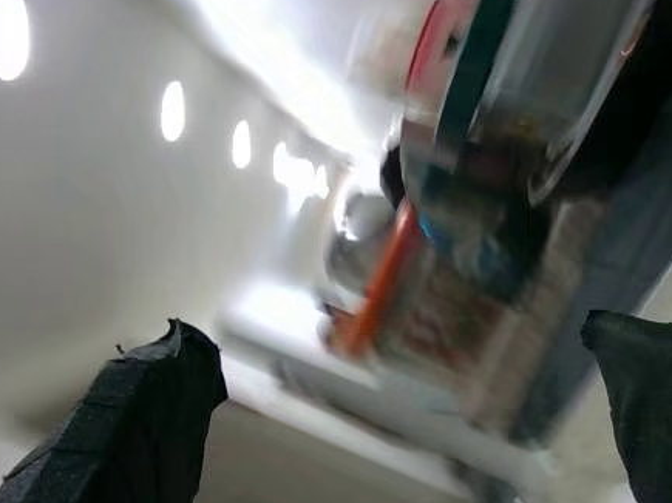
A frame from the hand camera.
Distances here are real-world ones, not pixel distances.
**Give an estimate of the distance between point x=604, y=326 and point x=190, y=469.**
67 mm or so.

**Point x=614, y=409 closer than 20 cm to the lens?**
Yes

